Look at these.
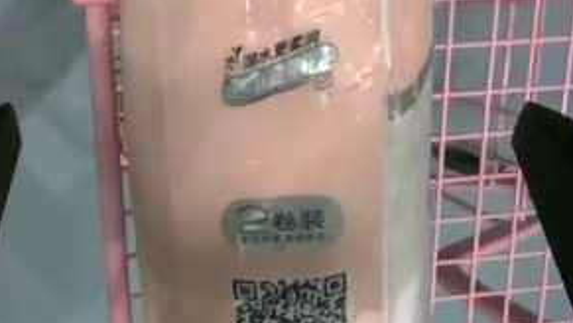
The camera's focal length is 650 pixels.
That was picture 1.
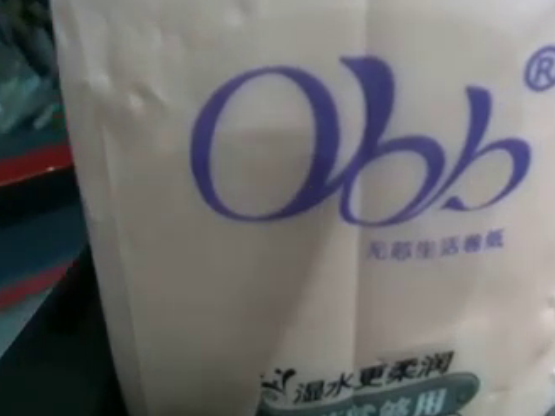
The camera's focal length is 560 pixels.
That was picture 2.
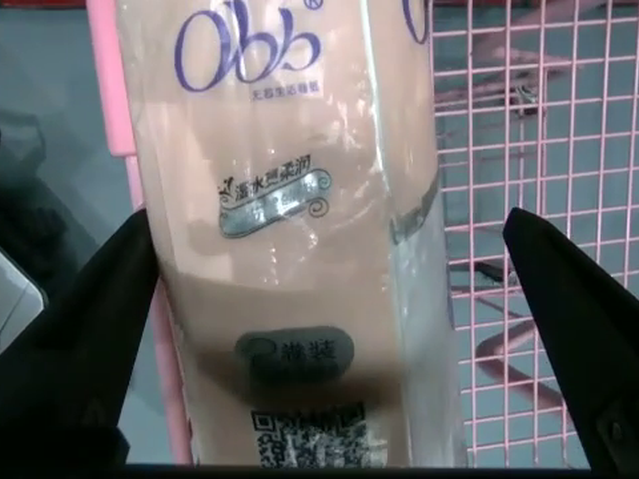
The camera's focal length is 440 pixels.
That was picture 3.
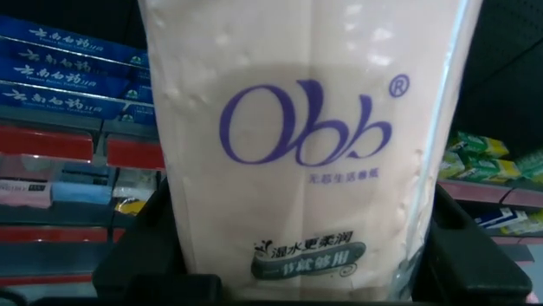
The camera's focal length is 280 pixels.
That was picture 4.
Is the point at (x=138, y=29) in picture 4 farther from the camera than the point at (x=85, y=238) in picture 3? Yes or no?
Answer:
no
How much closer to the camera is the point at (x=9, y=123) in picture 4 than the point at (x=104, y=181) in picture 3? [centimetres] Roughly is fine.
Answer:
41
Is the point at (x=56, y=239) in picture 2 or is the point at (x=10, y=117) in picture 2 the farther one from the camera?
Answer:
point at (x=56, y=239) in picture 2
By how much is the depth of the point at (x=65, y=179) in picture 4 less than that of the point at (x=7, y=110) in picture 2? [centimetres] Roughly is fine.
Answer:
16
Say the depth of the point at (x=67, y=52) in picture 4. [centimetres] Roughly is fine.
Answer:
34
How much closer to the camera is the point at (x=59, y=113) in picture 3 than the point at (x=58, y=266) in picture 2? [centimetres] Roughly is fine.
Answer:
47
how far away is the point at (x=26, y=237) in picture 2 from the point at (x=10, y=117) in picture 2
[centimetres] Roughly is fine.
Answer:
42
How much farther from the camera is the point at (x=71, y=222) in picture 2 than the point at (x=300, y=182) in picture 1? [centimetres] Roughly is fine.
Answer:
104
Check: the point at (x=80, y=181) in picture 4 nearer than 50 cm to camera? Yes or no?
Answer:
no
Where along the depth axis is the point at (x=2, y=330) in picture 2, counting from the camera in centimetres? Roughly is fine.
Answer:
115
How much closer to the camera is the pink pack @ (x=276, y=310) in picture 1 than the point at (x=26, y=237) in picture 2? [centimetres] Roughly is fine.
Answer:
100
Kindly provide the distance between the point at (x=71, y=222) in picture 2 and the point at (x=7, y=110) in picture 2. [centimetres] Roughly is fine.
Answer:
43
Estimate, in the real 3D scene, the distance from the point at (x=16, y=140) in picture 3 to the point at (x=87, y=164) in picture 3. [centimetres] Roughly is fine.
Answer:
11
